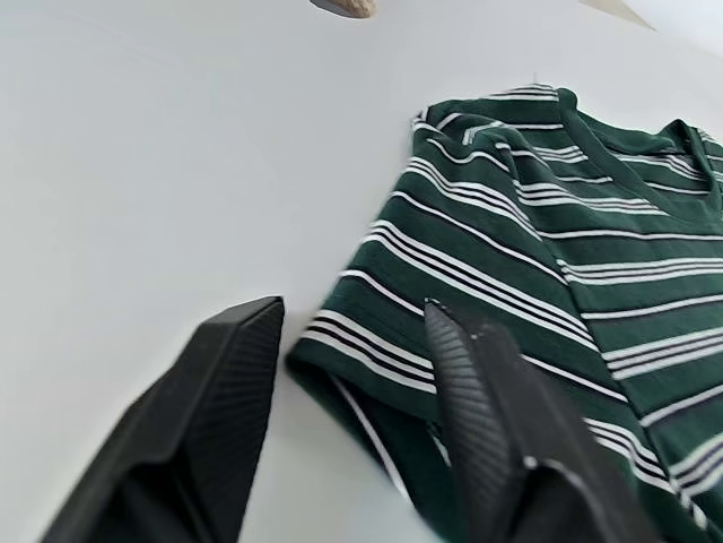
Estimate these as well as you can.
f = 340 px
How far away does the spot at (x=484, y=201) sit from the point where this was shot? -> Maybe 145 mm.
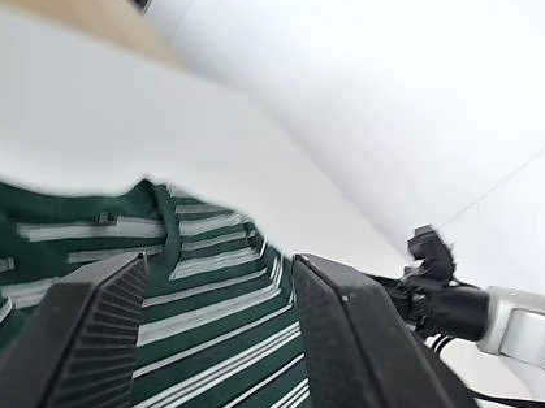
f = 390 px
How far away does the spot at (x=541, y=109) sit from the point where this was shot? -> Maybe 788 mm.
